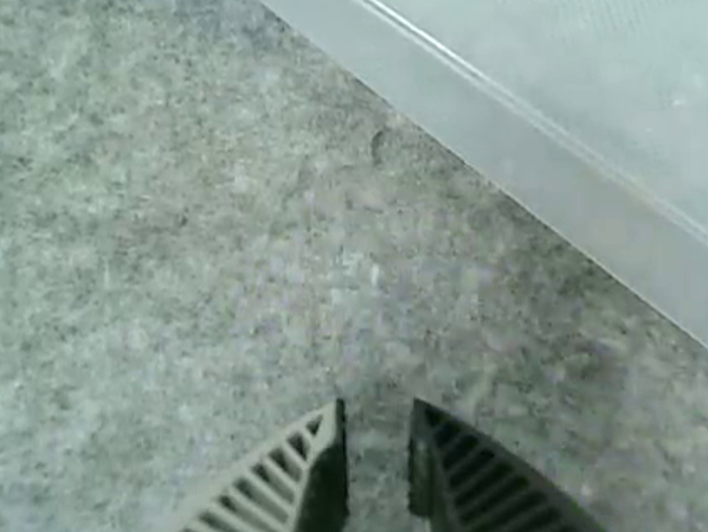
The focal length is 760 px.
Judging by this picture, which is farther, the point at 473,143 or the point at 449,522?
the point at 473,143

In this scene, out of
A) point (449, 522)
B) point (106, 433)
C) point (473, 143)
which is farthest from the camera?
point (473, 143)

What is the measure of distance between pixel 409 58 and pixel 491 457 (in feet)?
0.333

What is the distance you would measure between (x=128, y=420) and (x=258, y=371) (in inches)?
1.03

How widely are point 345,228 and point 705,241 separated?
0.084 metres

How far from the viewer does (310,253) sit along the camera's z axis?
163 millimetres

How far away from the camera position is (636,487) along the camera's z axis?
15.4cm

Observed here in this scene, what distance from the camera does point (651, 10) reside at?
0.625 feet

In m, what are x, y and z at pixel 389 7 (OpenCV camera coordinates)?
(0.009, -0.061, 0.184)

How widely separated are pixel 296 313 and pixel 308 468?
0.052m

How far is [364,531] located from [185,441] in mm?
39

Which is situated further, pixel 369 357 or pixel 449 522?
pixel 369 357

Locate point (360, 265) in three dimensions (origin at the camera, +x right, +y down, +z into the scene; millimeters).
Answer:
(1, 0, 163)

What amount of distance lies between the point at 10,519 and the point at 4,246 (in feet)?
0.174

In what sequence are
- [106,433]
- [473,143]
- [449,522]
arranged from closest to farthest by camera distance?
[449,522] < [106,433] < [473,143]

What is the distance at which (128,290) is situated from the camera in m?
0.157

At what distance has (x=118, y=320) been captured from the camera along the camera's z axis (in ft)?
0.510

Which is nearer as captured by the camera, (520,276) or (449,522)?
(449,522)

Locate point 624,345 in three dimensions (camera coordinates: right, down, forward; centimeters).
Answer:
(6.0, 1.8, 16.3)

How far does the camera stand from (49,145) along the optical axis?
0.543 ft

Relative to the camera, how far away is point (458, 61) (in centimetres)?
18.1

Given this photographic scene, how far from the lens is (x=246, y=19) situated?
7.05 inches

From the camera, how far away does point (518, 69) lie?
182mm
